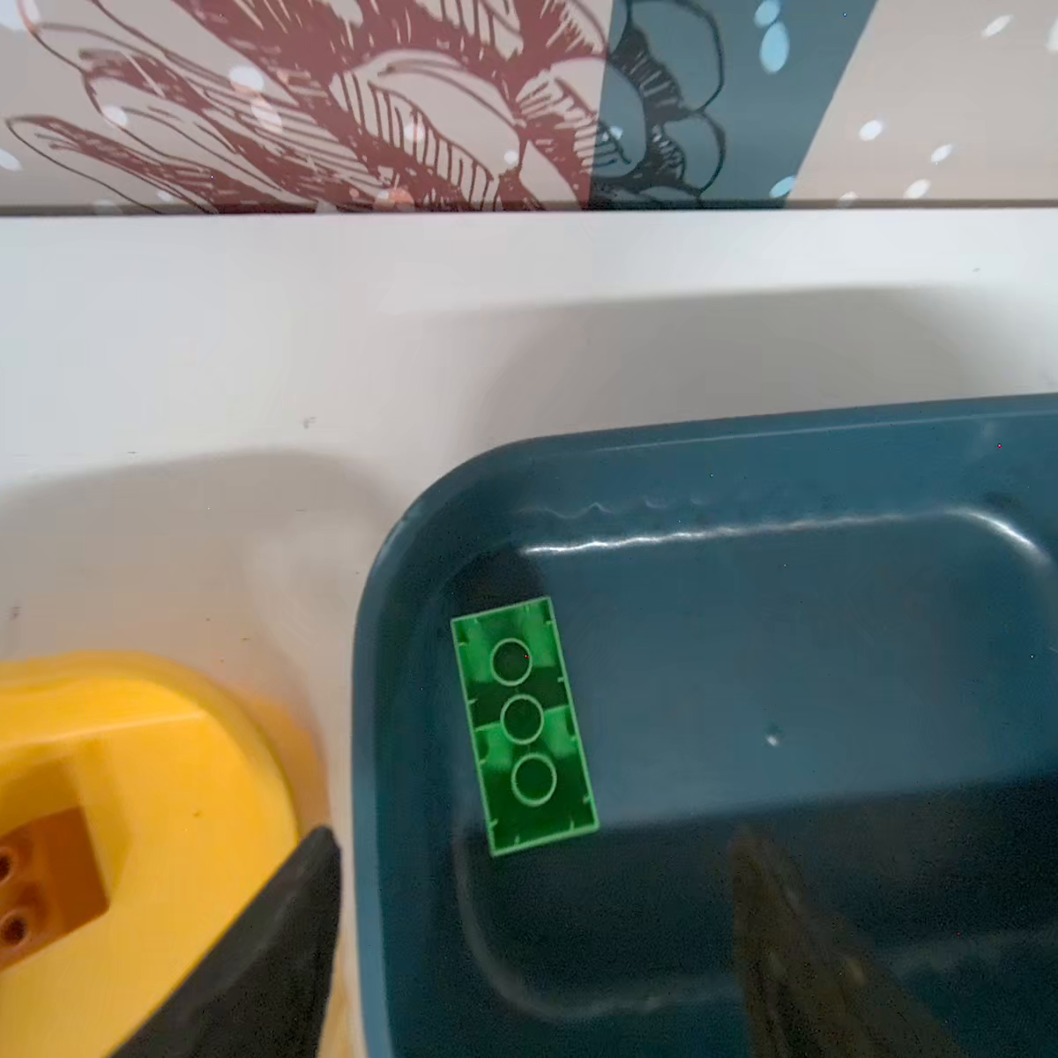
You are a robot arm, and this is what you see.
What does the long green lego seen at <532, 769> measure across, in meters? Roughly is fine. 0.03 m
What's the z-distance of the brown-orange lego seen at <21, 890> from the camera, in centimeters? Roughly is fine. 16 cm
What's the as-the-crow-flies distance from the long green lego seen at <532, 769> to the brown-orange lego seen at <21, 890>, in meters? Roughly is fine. 0.14 m
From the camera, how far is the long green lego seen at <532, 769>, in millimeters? 175 mm
